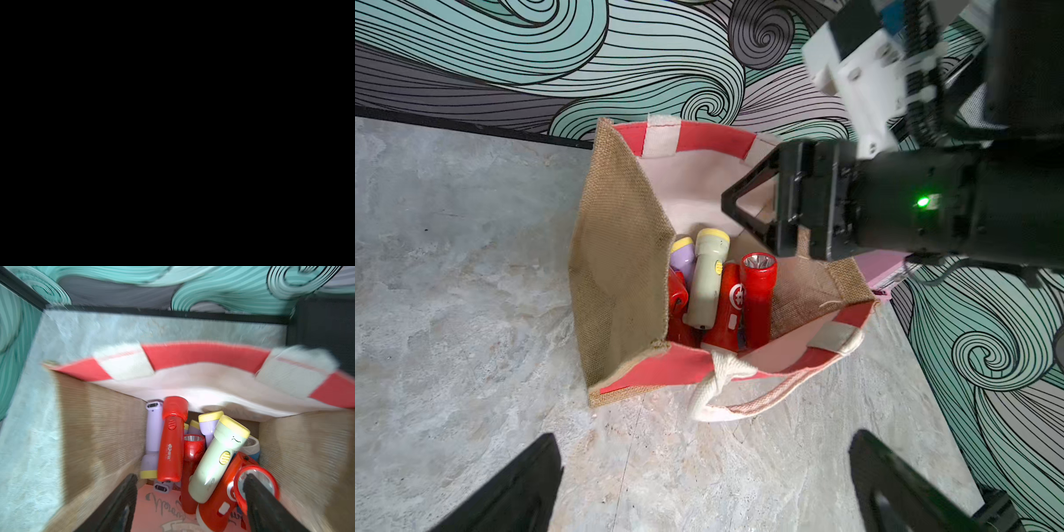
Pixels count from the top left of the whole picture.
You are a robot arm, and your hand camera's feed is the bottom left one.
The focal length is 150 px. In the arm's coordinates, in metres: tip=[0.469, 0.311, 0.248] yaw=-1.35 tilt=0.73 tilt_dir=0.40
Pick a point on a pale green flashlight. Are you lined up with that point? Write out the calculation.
Pale green flashlight: at (219, 457)
Where the gripper would land, going straight down: (201, 456)
Offset right in the image ≈ 0.027 m
Offset up in the image ≈ 0.001 m
Image right, in the arm's axes = (cos(yaw), sin(yaw)) = (cos(-1.35), sin(-1.35)) = (0.219, -0.976)
Image up, in the arm's axes = (-sin(yaw), cos(yaw)) = (0.976, 0.219)
Move = offset right × image right + offset up × image up = 0.027 × (0.219, -0.976) + 0.001 × (0.976, 0.219) = (0.007, -0.026) m
Goal = tip + move = (0.469, 0.311) + (0.007, -0.026) = (0.476, 0.285) m
Length of the move = √(0.007² + (-0.026)²) = 0.027 m
Lined up (within 0.02 m)? 0.027 ≥ 0.02, so no
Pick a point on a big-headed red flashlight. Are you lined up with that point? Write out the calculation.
Big-headed red flashlight: at (224, 498)
Where the gripper would land, going straight down: (201, 456)
Offset right in the image ≈ 0.031 m
Offset up in the image ≈ -0.051 m
Image right, in the arm's axes = (cos(yaw), sin(yaw)) = (cos(-1.35), sin(-1.35)) = (0.219, -0.976)
Image up, in the arm's axes = (-sin(yaw), cos(yaw)) = (0.976, 0.219)
Move = offset right × image right + offset up × image up = 0.031 × (0.219, -0.976) + (-0.051) × (0.976, 0.219) = (-0.043, -0.041) m
Goal = tip + move = (0.469, 0.311) + (-0.043, -0.041) = (0.426, 0.270) m
Length of the move = √((-0.043)² + (-0.041)²) = 0.059 m
Lined up (within 0.02 m)? 0.059 ≥ 0.02, so no
